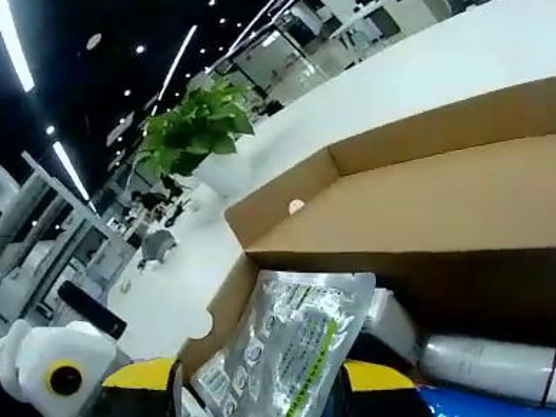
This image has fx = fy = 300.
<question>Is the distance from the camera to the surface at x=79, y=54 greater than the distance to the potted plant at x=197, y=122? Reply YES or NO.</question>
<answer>YES</answer>
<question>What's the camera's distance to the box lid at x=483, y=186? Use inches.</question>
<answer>That's 5.7 inches.</answer>
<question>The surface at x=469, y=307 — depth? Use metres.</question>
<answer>0.122 metres from the camera.</answer>
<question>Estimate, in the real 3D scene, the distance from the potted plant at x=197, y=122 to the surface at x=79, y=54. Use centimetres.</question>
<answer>About 345.6 centimetres apart.</answer>
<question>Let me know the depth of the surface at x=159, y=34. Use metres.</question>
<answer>4.061 metres from the camera.</answer>
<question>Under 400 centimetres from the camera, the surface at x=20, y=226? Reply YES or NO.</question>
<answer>YES</answer>
